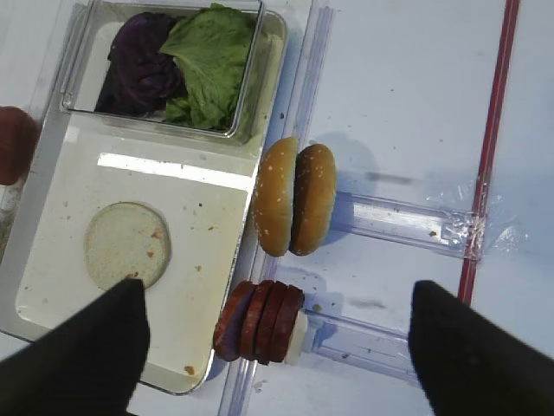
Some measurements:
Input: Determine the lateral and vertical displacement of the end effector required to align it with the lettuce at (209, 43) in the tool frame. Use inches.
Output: 2.6 in left, 2.3 in up
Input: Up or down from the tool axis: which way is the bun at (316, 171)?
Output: down
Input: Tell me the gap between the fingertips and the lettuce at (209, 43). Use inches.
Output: approx. 14.1 in
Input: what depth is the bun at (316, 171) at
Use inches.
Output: approx. 12.4 in
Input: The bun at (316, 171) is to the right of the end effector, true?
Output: yes
